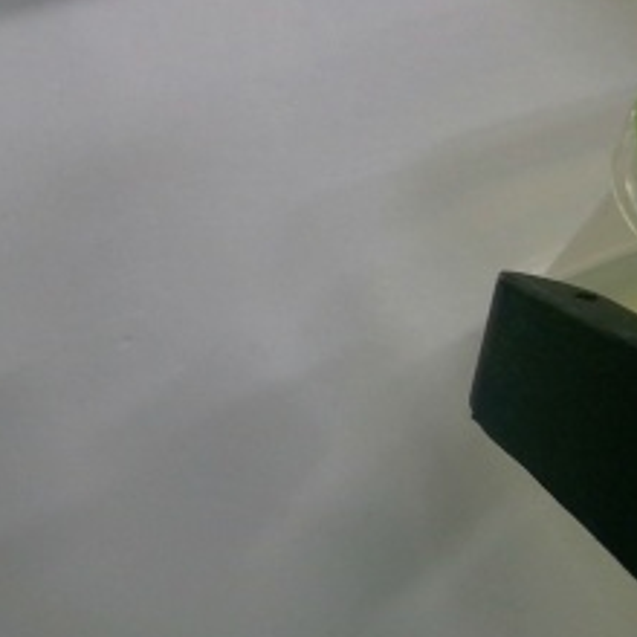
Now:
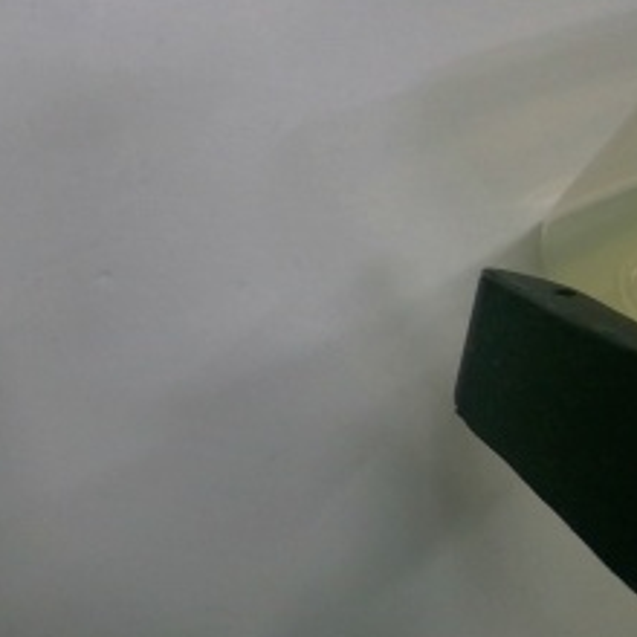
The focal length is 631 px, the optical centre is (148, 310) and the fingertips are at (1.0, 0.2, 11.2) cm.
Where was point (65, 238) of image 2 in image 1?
[85, 303]
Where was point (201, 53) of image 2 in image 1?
[211, 133]
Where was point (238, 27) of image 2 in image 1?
[245, 109]
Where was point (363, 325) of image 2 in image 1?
[369, 384]
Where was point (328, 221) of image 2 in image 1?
[333, 287]
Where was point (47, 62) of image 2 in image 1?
[71, 141]
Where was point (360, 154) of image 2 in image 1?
[361, 225]
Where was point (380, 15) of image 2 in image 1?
[376, 98]
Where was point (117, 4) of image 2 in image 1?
[134, 89]
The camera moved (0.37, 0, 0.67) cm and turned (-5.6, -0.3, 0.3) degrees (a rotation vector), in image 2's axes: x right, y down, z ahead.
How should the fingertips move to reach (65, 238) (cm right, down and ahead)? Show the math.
Match in image 1: (85, 303)
Lens distortion: small
With the camera's turn undone = (85, 303) rotated by (5.6, 0.3, -0.3) degrees = (88, 241)
Parallax in x = 88 - 65 = 23 px
Pixels from centre = 88 - 148 = -60 px
Depth = (focal length · move right - pixels from centre · move ahead) / parallax = (631 · 0.37 - (-60) · 0.67) / 23 = (233.47 - (-40.2)) / 23 = 273.67 / 23 = 11.9 cm
Right of the camera = (x - centre x) · depth / focal length = (65 - 148) · 11.9 / 631 = -1.6 cm
Down from the camera = (y - centre y) · depth / focal length = (238 - 310) · 11.9 / 631 = -1.4 cm
From the fingertips = (right, down, depth) - fingertips = (-1.6, -1.4, 11.9) - (1.0, 0.2, 11.2) = (-2.6, -1.6, 0.7) cm
Between the fingers? maybe
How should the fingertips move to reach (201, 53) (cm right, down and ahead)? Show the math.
Match in image 1: (211, 133)
Lens distortion: small
With the camera's turn undone = (211, 133) rotated by (5.6, 0.3, -0.3) degrees = (215, 64)
Parallax in x = 215 - 201 = 14 px
Pixels from centre = 215 - 148 = 67 px
Depth = (focal length · move right - pixels from centre · move ahead) / parallax = (631 · 0.37 - 67 · 0.67) / 14 = (233.47 - 44.89) / 14 = 188.58 / 14 = 13.5 cm
Right of the camera = (x - centre x) · depth / focal length = (201 - 148) · 13.5 / 631 = 1.1 cm
Down from the camera = (y - centre y) · depth / focal length = (53 - 310) · 13.5 / 631 = -5.5 cm
From the fingertips = (right, down, depth) - fingertips = (1.1, -5.5, 13.5) - (1.0, 0.2, 11.2) = (0.1, -5.7, 2.3) cm
Between the fingers? no
